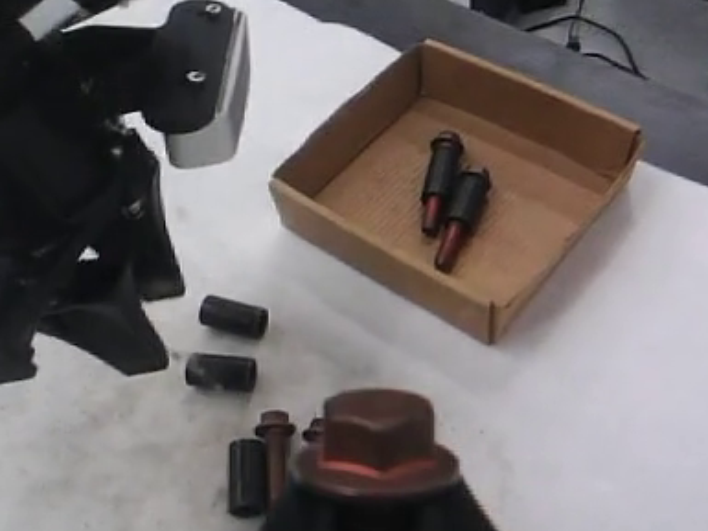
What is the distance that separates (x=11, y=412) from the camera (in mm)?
479

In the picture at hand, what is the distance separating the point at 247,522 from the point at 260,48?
34.9 centimetres

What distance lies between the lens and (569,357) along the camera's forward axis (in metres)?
0.472

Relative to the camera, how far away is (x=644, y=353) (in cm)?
47.0

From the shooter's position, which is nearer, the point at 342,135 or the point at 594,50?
the point at 342,135

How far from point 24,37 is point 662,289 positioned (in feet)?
1.145

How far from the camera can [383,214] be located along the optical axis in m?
0.540

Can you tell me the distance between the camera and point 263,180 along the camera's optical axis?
56.6 cm

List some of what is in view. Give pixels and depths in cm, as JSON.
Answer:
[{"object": "cardboard box", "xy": [385, 258], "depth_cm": 48.2}, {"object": "bolt", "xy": [377, 430], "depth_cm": 10.5}]

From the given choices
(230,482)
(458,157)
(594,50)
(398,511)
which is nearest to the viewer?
(398,511)

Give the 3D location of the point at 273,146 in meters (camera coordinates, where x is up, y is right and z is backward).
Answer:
(0.077, -0.052, -0.584)

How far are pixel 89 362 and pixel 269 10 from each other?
0.309m

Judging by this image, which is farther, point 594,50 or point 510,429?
point 594,50

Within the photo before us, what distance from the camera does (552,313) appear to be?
49.0cm

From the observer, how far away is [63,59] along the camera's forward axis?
12.51 inches

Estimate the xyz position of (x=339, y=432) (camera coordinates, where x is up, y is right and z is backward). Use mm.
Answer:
(-20, -2, -108)

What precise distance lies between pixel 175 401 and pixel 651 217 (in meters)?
0.289

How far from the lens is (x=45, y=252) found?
328mm
